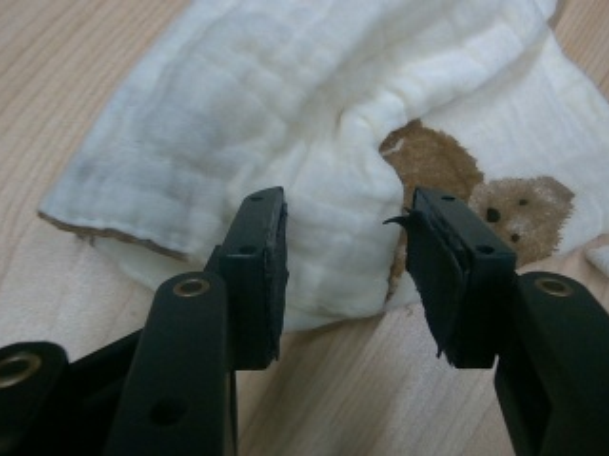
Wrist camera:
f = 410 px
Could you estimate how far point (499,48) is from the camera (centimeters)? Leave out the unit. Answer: 13.0
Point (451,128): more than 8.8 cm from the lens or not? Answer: yes
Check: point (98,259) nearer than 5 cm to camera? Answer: no
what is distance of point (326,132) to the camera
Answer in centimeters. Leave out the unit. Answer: 10.8
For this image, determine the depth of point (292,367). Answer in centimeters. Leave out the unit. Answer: 11.0
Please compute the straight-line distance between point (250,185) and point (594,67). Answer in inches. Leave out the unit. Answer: 5.3
